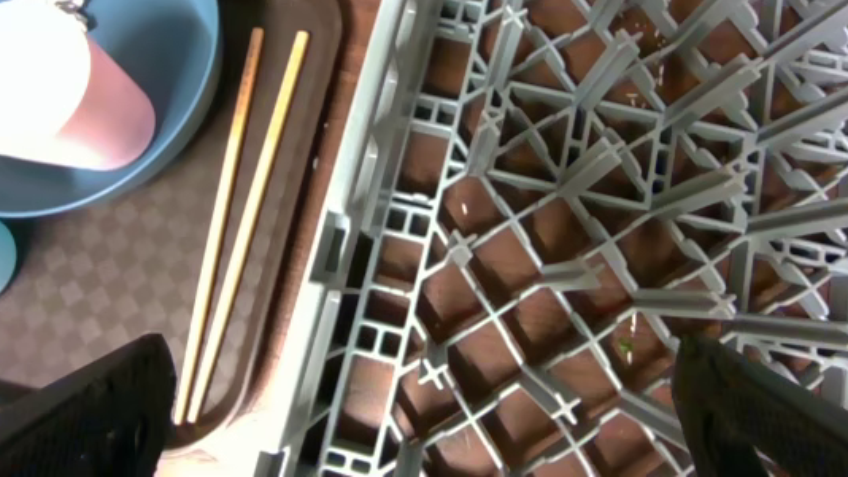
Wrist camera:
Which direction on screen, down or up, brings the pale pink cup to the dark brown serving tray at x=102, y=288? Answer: down
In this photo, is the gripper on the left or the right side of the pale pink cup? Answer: right
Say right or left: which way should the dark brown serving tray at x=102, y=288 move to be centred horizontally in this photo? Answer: right
